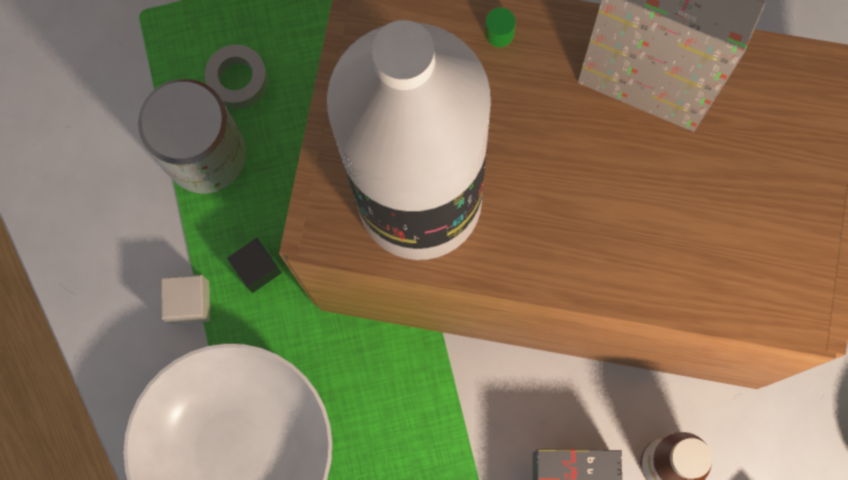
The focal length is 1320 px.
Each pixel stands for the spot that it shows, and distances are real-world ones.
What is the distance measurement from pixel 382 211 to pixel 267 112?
435 millimetres

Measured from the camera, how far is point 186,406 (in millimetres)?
1144

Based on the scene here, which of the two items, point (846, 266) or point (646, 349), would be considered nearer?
point (846, 266)

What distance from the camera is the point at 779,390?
114.7 centimetres

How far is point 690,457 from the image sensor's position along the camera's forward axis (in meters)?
1.011

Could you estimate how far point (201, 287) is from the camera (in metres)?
1.139

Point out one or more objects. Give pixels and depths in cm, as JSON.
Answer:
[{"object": "box", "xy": [668, 53], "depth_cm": 83.0}, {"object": "bottle", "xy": [412, 136], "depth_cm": 67.8}]

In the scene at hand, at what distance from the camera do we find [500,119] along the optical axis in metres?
0.950

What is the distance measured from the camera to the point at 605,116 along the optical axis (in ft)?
3.111

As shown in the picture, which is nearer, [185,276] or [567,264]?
[567,264]

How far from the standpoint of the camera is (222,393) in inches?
45.26

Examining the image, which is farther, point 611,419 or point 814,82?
point 611,419

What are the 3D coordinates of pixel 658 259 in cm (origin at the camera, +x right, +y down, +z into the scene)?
(16.4, 1.4, 92.7)

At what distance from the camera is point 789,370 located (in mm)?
1005

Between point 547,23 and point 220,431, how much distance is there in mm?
456

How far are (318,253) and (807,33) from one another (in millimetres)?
545

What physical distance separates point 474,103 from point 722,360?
1.363ft

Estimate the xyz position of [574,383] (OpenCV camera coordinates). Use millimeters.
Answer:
(131, 125, 1153)
